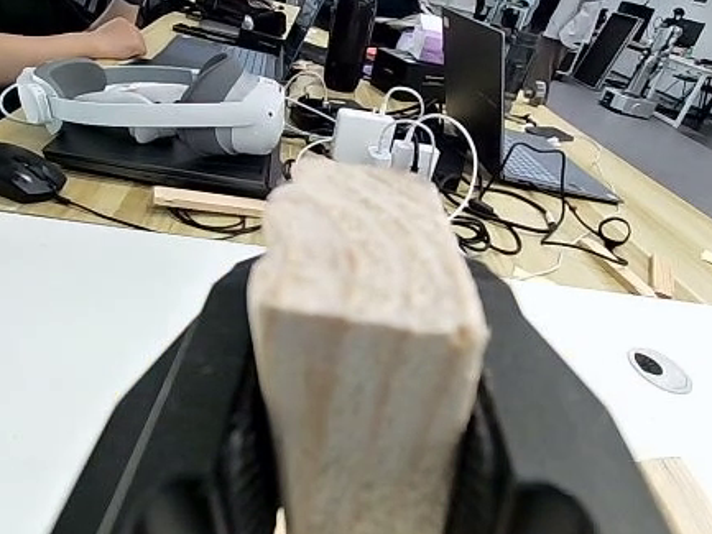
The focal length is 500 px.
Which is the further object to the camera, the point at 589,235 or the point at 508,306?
the point at 589,235

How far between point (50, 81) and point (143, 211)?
0.625ft

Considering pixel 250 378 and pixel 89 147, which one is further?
pixel 89 147

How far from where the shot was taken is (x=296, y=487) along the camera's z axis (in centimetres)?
6.7

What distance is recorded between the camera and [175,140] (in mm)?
622

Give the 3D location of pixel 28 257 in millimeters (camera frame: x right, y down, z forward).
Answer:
(-274, -9, 422)

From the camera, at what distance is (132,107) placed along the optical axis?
0.543 m

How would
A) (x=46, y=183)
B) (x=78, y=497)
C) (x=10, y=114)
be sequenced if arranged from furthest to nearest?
(x=10, y=114)
(x=46, y=183)
(x=78, y=497)

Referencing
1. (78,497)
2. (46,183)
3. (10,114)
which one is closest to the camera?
(78,497)

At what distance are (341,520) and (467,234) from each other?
594 mm

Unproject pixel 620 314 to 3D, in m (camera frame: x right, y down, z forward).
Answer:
(0.298, 0.053, 0.558)

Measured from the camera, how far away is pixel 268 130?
0.586 meters

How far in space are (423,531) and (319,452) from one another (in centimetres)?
1.9

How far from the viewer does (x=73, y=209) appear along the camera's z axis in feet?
1.660

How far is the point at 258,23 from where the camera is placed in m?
1.363

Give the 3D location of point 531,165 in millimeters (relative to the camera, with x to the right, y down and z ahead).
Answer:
(339, -197, 946)

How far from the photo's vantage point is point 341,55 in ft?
3.602

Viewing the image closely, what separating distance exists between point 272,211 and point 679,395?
0.516 metres

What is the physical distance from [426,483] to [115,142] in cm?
62.6

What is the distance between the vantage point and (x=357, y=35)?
3.543 feet

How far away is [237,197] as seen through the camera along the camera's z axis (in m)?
0.569

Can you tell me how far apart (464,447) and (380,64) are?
1288 mm
